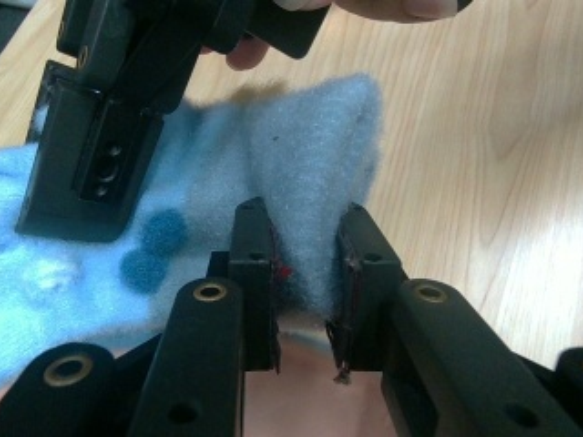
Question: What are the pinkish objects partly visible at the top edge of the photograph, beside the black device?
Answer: They are the fingers of a person's hand.

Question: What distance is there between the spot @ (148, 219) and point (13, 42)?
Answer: 436 mm

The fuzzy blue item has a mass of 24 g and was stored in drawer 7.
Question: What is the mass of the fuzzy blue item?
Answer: The mass of the fuzzy blue item is 24 g.

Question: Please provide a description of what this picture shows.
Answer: Black gripper jaws are closed around a fuzzy blue item with darker blue spots above a table, while part of a hand and another black device are visible nearby.

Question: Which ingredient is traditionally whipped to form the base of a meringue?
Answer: Egg whites

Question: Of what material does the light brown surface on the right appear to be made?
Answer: It appears to be made of wood or a wood-grain laminate.

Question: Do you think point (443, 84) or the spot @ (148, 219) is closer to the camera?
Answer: the spot @ (148, 219)

